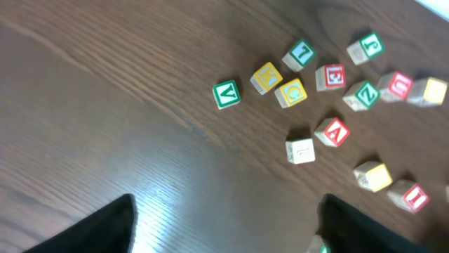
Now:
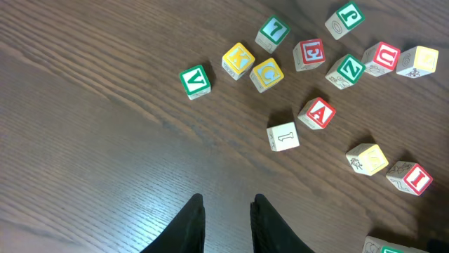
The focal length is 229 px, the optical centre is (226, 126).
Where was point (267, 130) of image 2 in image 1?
[286, 143]
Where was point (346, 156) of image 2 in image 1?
[354, 172]
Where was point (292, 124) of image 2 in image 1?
[311, 140]
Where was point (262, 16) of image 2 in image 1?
[290, 37]
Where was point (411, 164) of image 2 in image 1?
[411, 184]
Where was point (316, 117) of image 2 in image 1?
[332, 135]
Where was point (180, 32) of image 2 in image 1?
[214, 46]
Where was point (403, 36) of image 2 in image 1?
[416, 66]
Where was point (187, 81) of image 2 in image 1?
[220, 94]
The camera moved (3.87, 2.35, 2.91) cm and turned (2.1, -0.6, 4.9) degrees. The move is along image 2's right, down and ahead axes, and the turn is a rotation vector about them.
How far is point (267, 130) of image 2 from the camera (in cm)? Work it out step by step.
Same point in image 1: (286, 143)
Lens distortion: small
Without the rotation = (286, 143) rotated by (-2.1, 0.6, -4.9) degrees = (290, 146)
Disparity in x = 290 - 267 = 23 px
Pixels from centre = 290 - 226 = 64 px
Depth = (focal length * move right - pixels from centre * move ahead) / disparity = (229 * 3.87 - 64 * 2.91) / 23 = (886.23 - 186.24) / 23 = 699.99 / 23 = 30.4 cm
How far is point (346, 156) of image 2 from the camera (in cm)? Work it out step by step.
Same point in image 1: (354, 172)
Lens distortion: small
Without the rotation = (354, 172) rotated by (-2.1, 0.6, -4.9) degrees = (362, 170)
Disparity in x = 362 - 346 = 16 px
Pixels from centre = 362 - 226 = 136 px
Depth = (focal length * move right - pixels from centre * move ahead) / disparity = (229 * 3.87 - 136 * 2.91) / 16 = (886.23 - 395.76) / 16 = 490.47 / 16 = 30.7 cm
